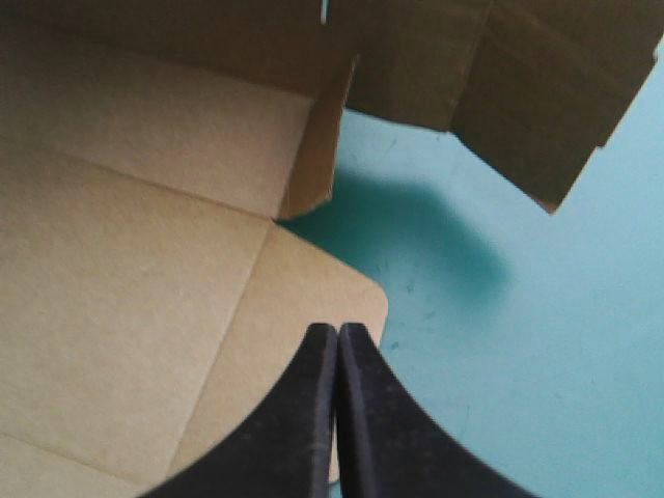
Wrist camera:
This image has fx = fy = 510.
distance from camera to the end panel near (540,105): 278 mm
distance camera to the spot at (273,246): 361 mm
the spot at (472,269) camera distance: 362 mm
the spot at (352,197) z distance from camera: 391 mm
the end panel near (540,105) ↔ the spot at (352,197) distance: 155 mm
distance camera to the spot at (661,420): 312 mm
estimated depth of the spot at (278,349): 324 mm
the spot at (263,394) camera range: 307 mm
